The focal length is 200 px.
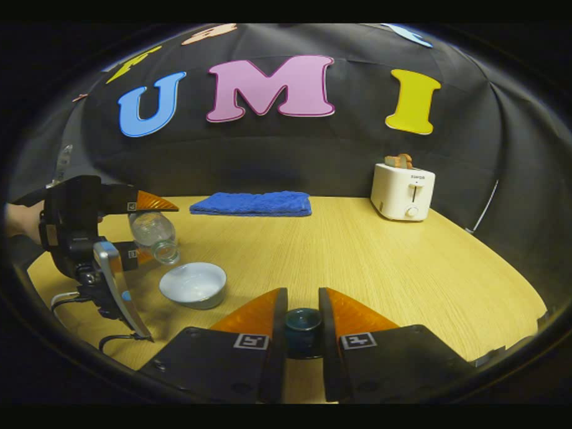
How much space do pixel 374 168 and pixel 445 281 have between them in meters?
0.487

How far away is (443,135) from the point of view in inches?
18.88

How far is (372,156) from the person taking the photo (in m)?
0.583

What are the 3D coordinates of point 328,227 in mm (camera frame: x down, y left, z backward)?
(34, -101, -466)

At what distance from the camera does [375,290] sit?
0.243 metres

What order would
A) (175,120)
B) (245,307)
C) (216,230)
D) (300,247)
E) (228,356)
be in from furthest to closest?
(175,120) > (216,230) > (300,247) > (245,307) > (228,356)

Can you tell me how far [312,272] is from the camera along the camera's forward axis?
29.9 centimetres

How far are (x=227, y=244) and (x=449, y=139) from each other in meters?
0.793

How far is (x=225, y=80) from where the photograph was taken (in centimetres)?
48.3

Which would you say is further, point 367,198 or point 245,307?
point 367,198

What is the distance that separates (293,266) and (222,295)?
0.438 ft

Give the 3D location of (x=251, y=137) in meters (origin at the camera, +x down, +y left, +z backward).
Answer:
(-0.278, 0.114, -0.588)

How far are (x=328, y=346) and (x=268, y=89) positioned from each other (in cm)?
66.5

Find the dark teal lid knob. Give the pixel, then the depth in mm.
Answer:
(303, 326), 98 mm

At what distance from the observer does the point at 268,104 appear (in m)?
0.524

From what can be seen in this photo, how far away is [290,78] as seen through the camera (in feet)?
1.554

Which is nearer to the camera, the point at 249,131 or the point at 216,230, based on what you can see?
the point at 216,230

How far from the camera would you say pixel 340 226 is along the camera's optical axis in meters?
0.467
